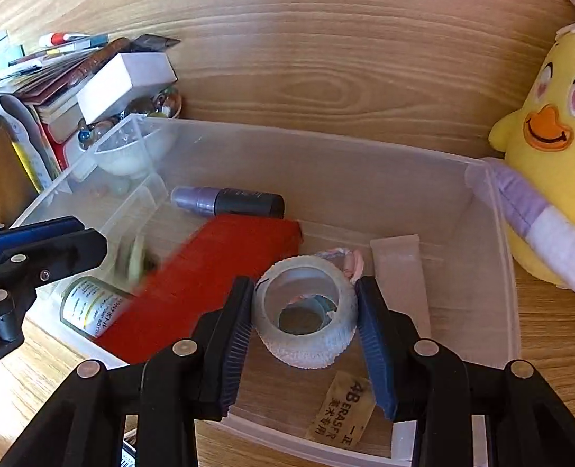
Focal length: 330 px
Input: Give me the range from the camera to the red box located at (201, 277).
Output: 0.158 metres
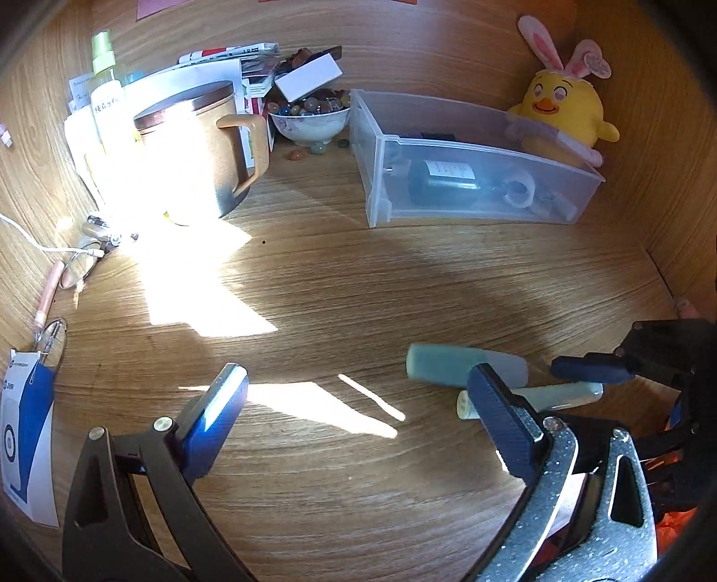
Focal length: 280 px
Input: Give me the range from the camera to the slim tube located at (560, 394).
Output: 0.119 metres
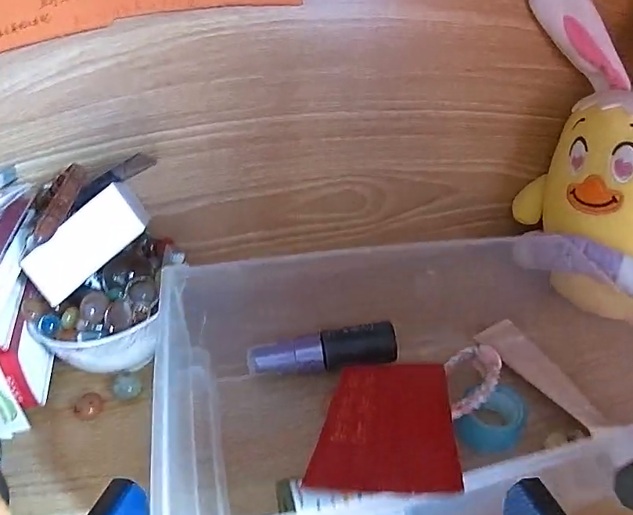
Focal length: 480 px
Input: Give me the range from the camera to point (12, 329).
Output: 0.242 metres
